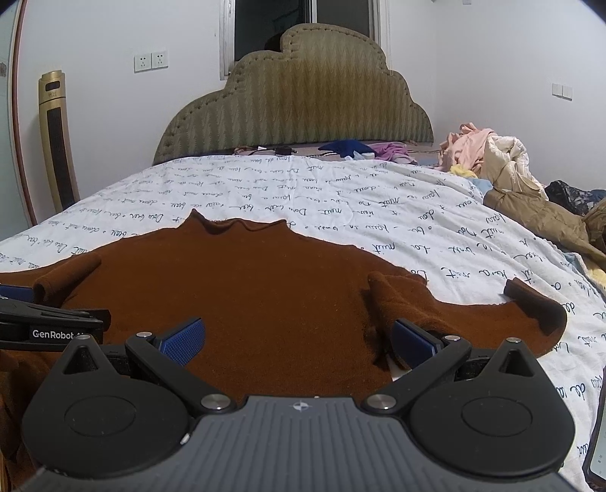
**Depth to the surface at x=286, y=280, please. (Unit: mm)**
320 millimetres

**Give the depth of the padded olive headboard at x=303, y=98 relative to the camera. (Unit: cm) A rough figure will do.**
145 centimetres

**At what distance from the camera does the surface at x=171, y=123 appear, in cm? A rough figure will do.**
117 centimetres

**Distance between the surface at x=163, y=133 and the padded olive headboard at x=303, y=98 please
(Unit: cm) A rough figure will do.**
80 centimetres

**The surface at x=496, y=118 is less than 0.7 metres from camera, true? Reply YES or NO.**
NO

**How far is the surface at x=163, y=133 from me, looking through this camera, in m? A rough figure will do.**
1.20 metres

